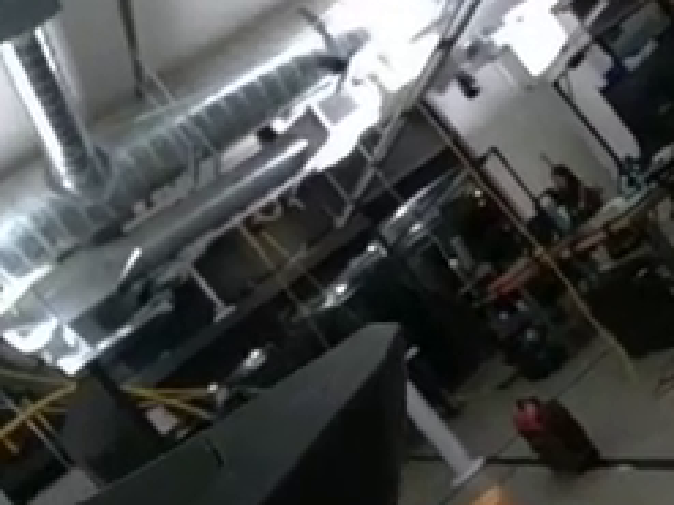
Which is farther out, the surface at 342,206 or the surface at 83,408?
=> the surface at 342,206
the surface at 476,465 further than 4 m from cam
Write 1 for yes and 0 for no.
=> 1
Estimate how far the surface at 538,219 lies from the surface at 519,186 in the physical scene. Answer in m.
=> 0.26 m
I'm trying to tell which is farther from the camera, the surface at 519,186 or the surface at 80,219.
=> the surface at 519,186
